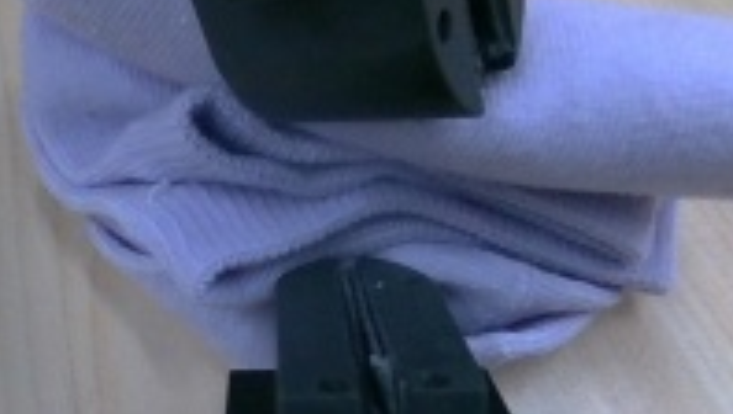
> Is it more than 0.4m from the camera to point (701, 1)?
Nope.
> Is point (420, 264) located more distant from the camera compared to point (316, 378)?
Yep.
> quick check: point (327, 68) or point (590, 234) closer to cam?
Point (327, 68).
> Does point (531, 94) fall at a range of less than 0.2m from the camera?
Yep.
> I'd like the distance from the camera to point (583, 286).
0.104m.
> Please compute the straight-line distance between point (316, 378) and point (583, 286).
0.050m.
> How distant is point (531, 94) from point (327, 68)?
0.024m.
